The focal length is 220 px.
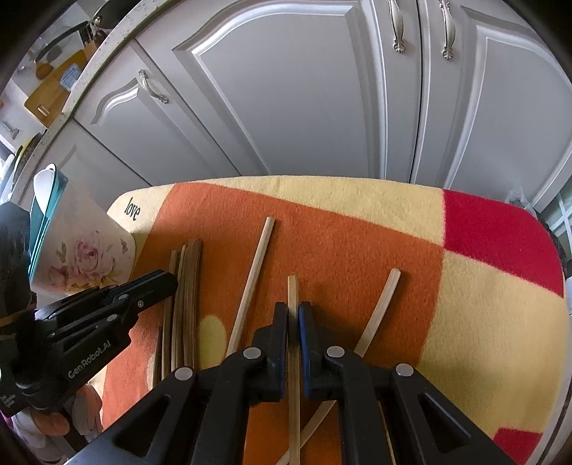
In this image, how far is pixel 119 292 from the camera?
0.123 m

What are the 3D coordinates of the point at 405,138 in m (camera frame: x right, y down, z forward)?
(0.219, -0.215, 0.326)

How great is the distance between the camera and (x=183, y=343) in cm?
14.1

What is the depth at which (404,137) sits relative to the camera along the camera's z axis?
1.067 ft

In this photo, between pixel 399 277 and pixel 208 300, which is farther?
pixel 208 300

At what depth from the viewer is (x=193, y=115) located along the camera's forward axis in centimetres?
38.0

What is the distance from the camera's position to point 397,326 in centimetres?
10.5

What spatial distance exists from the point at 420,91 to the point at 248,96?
0.966ft

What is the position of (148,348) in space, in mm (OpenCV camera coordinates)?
(-124, 84, 154)

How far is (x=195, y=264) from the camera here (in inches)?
6.28

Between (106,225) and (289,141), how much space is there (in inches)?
14.95

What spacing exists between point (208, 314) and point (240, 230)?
0.066 m

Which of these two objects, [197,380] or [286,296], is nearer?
[197,380]

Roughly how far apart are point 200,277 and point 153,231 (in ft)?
0.317

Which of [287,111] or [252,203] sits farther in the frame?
[287,111]

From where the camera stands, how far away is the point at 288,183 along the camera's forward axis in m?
0.163

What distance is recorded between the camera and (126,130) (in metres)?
0.427

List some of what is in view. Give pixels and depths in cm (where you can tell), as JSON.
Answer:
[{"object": "pale stick", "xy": [292, 290], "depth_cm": 12.6}, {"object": "blanket-covered desk", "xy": [483, 322]}, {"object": "cabinet doors", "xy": [286, 93], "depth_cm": 30.5}, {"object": "floral holder", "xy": [82, 254]}]
